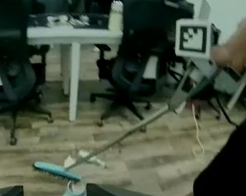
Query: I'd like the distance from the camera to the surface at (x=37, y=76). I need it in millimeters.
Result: The estimated depth of the surface at (x=37, y=76) from the camera is 926 millimetres.
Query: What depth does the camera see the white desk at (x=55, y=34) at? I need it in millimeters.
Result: The z-distance from the camera to the white desk at (x=55, y=34) is 791 millimetres.
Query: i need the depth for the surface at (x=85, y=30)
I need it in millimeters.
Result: Relative to the camera, the surface at (x=85, y=30) sits at a depth of 983 millimetres.
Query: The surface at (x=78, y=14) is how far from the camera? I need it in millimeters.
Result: The distance from the camera to the surface at (x=78, y=14) is 1141 millimetres.
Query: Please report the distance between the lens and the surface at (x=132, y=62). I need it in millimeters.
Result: The estimated depth of the surface at (x=132, y=62) from the camera is 1085 millimetres.
